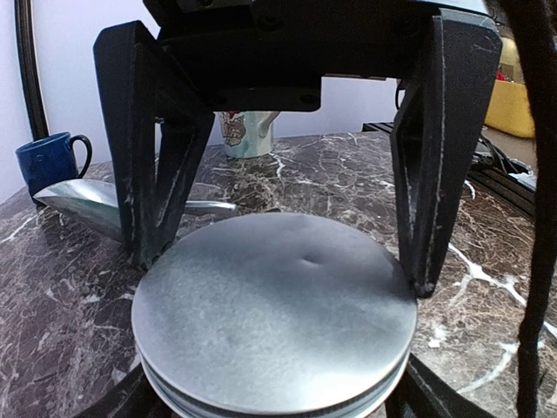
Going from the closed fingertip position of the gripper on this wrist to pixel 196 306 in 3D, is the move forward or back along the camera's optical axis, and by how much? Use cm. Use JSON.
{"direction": "back", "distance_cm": 1.8}

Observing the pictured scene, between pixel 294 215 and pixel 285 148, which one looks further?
pixel 285 148

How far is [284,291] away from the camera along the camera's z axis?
0.257 feet

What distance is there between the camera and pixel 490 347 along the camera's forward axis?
11.7 cm

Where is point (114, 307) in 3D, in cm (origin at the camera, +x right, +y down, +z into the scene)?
(-10.2, 6.3, 16.8)

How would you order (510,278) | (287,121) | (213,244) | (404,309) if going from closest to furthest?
(404,309), (213,244), (510,278), (287,121)

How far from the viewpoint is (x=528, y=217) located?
0.724 ft

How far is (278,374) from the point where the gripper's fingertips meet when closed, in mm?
40

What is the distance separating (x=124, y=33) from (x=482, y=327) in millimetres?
208

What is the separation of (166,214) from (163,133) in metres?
0.040

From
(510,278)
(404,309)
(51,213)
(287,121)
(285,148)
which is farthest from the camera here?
(287,121)

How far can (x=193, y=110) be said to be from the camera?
0.113 m

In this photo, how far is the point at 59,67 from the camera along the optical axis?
0.485m

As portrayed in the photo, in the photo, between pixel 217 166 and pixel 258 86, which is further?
pixel 217 166

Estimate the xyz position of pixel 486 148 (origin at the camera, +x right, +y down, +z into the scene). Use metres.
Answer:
(0.325, -0.093, 0.366)

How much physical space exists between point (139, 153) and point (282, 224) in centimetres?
5.3

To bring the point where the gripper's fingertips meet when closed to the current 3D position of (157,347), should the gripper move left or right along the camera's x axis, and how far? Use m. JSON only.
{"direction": "left", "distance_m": 0.030}

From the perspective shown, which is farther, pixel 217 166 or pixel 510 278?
pixel 217 166

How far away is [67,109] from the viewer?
0.528 meters

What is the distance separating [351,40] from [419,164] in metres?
0.050

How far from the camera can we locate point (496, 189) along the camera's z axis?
28.0 centimetres

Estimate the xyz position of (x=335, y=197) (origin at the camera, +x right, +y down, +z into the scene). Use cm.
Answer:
(6.3, -1.3, 29.3)

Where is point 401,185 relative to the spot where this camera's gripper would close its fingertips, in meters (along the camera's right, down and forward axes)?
(0.044, -0.063, 0.008)

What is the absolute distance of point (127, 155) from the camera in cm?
7.9

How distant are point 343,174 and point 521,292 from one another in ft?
0.779

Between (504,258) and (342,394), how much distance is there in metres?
0.203

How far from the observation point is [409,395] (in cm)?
7.4
